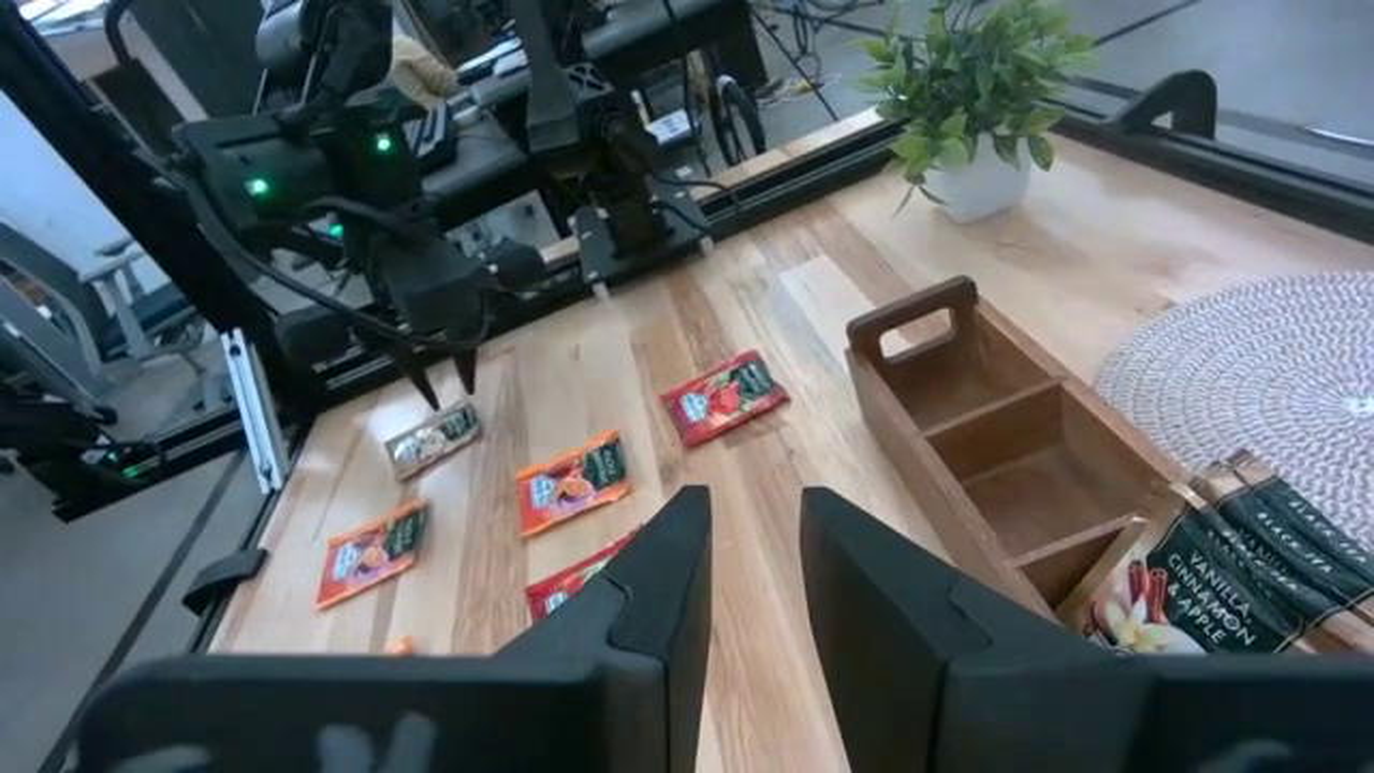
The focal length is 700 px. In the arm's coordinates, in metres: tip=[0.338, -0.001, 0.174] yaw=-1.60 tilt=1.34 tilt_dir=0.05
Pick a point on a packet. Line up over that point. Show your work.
Packet: at (580, 482)
Spot straight below the gripper: below the image
Offset right in the image ≈ -0.145 m
Offset up in the image ≈ 0.253 m
Image right, in the arm's axes = (cos(yaw), sin(yaw)) = (cos(-1.60), sin(-1.60)) = (-0.029, -1.000)
Image up, in the arm's axes = (-sin(yaw), cos(yaw)) = (1.000, -0.029)
Move = offset right × image right + offset up × image up = -0.145 × (-0.029, -1.000) + 0.253 × (1.000, -0.029) = (0.257, 0.138) m
Goal = tip + move = (0.338, -0.001) + (0.257, 0.138) = (0.595, 0.137) m
Length of the move = √(0.257² + 0.138²) = 0.292 m
Already lined up (within 0.02 m)? 0.292 ≥ 0.02, so no
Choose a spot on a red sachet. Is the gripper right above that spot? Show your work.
Red sachet: at (726, 396)
Spot straight below the gripper: below the image
Offset right in the image ≈ -0.046 m
Offset up in the image ≈ 0.295 m
Image right, in the arm's axes = (cos(yaw), sin(yaw)) = (cos(-1.60), sin(-1.60)) = (-0.029, -1.000)
Image up, in the arm's axes = (-sin(yaw), cos(yaw)) = (1.000, -0.029)
Move = offset right × image right + offset up × image up = -0.046 × (-0.029, -1.000) + 0.295 × (1.000, -0.029) = (0.296, 0.037) m
Goal = tip + move = (0.338, -0.001) + (0.296, 0.037) = (0.634, 0.036) m
Length of the move = √(0.296² + 0.037²) = 0.298 m
Lined up (within 0.02 m)? 0.298 ≥ 0.02, so no
